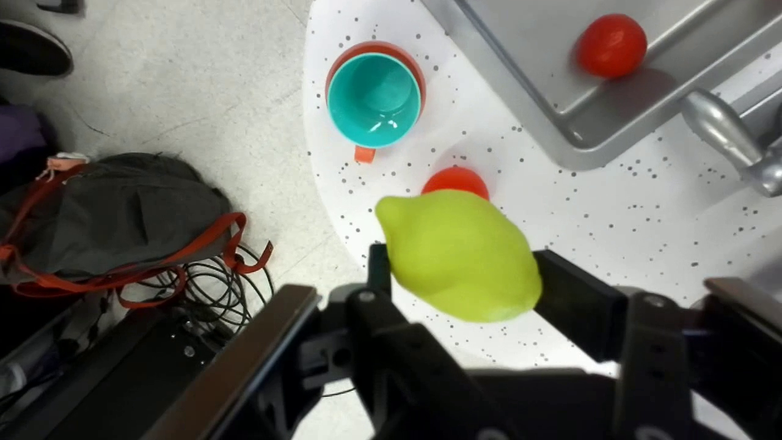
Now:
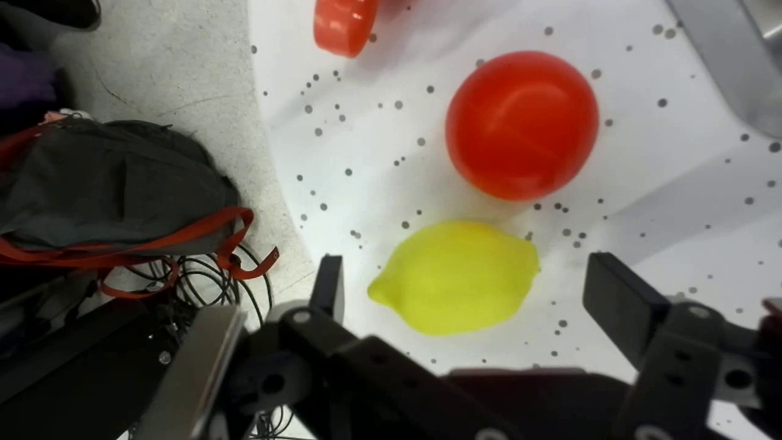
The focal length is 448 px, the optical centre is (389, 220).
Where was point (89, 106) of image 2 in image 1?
[72, 143]
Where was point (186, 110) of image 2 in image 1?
[168, 135]
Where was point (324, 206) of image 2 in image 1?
[356, 229]
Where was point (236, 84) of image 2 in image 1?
[211, 107]
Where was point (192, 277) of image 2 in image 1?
[197, 279]
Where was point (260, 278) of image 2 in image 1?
[260, 270]
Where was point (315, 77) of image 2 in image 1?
[344, 163]
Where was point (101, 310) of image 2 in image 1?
[125, 321]
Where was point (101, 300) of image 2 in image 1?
[113, 314]
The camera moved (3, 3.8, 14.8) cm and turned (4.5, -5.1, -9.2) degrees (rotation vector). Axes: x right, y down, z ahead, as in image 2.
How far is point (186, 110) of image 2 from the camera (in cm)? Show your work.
In image 1: (168, 135)
Lens distortion: small
With the camera's turn undone = (168, 135) rotated by (-4.5, 5.1, 9.2) degrees = (231, 144)
Disparity in x = 231 − 186 = 45 px
Pixels from centre = 231 − 389 = -158 px
Depth = (focal length × move right − pixels from centre × move ahead) ÷ disparity = (448 × 3 − (-158) × 14.8) ÷ 45 = (1344 − (-2338.4)) ÷ 45 = 3682.4 ÷ 45 = 81.8 cm
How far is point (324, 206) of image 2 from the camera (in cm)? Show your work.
In image 1: (356, 229)
Lens distortion: small
With the camera's turn undone = (356, 229) rotated by (-4.5, 5.1, 9.2) degrees = (392, 262)
Disparity in x = 392 − 324 = 68 px
Pixels from centre = 392 − 389 = 3 px
Depth = (focal length × move right − pixels from centre × move ahead) ÷ disparity = (448 × 3 − 3 × 14.8) ÷ 68 = (1344 − 44.4) ÷ 68 = 1299.6 ÷ 68 = 19.1 cm
